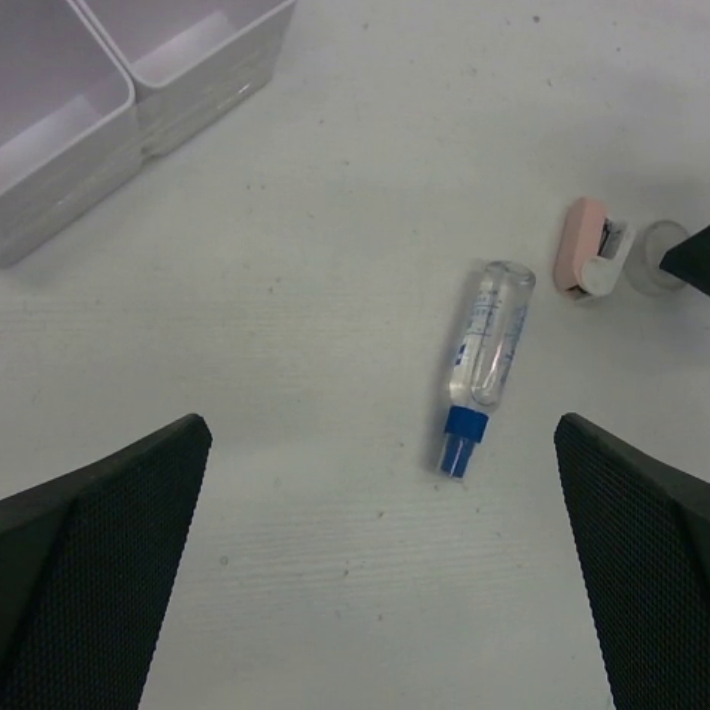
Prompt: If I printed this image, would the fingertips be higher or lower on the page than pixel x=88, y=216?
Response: lower

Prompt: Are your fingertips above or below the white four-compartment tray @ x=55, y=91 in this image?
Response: below

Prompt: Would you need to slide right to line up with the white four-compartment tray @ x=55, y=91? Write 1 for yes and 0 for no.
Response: 0

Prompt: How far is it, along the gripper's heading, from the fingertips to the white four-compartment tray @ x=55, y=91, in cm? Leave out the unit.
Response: 19.5

